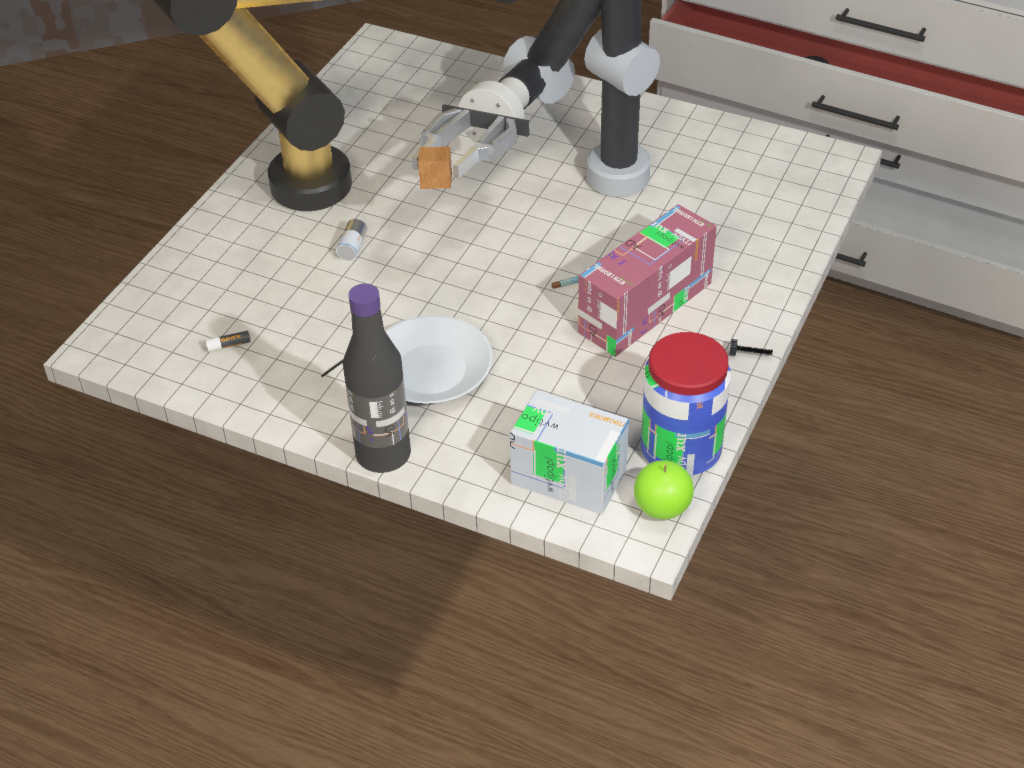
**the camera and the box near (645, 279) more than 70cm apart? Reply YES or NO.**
YES

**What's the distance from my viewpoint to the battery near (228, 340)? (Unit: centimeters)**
177cm

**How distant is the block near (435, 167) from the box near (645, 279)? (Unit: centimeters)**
26cm

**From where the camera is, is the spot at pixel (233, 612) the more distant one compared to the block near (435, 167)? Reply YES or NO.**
YES

